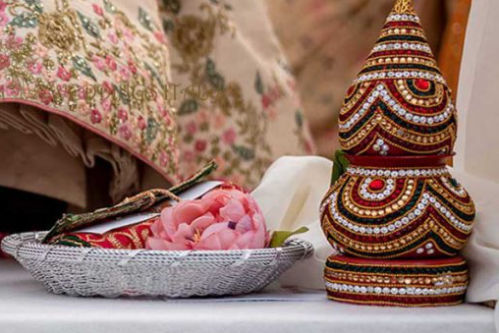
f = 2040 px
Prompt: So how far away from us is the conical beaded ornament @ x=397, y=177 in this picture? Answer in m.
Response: 1.644 meters.

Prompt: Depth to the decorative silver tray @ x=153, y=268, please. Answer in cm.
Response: 164.2 centimeters.

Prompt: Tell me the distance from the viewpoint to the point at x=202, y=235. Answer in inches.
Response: 66.5 inches.

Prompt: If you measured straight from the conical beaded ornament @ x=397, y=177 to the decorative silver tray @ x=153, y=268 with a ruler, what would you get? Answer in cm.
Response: 20.9 centimeters.

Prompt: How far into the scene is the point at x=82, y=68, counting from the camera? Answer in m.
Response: 1.849 meters.

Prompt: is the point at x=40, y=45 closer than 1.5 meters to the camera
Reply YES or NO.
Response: NO.

